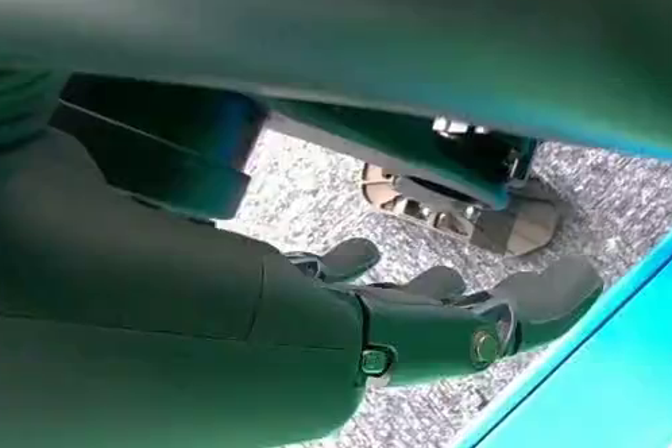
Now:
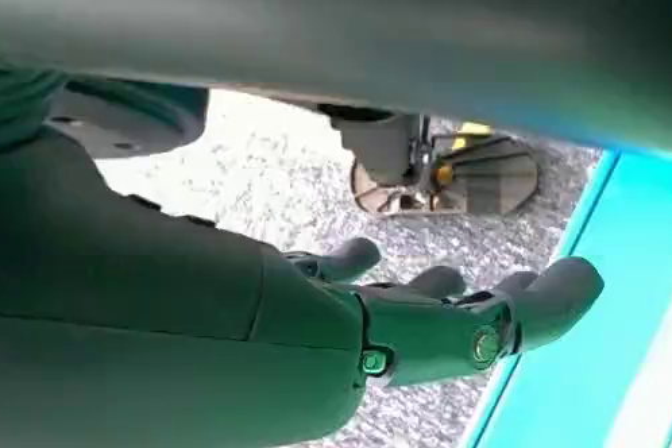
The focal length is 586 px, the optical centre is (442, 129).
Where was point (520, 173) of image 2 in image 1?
[537, 221]
